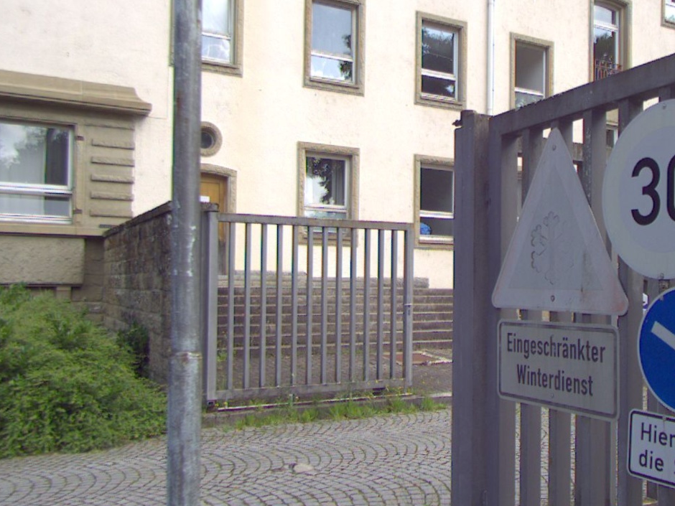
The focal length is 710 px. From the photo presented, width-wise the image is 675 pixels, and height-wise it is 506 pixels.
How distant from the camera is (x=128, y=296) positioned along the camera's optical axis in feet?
35.6

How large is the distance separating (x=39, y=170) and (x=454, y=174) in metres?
12.9

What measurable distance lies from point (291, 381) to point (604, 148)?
667 centimetres

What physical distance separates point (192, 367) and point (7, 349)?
1930mm

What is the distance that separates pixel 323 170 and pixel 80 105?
6681mm

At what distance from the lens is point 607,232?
8.37 feet

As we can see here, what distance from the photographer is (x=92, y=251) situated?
14511 mm

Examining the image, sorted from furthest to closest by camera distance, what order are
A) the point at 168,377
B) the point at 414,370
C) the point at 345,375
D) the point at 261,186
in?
the point at 261,186 > the point at 414,370 > the point at 345,375 > the point at 168,377

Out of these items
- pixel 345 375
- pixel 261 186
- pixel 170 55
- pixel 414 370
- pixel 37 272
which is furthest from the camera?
pixel 261 186

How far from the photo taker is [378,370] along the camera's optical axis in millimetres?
10689

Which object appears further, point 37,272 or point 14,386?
point 37,272

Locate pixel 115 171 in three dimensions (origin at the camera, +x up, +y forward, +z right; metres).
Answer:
(1.57, 14.75, -4.42)

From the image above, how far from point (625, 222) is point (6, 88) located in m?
13.6

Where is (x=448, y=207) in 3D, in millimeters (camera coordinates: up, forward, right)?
(215, 3468, 553)

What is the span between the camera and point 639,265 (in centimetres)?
234

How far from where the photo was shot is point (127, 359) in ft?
30.7

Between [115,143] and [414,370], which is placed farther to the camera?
[115,143]

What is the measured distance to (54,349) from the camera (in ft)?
25.1

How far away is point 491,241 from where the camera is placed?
3.18 meters

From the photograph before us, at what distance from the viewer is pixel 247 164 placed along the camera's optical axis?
15.9 meters

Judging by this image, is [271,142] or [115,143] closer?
[115,143]

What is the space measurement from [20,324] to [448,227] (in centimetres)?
644

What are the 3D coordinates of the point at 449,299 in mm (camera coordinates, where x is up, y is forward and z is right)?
(-223, 3458, 561)
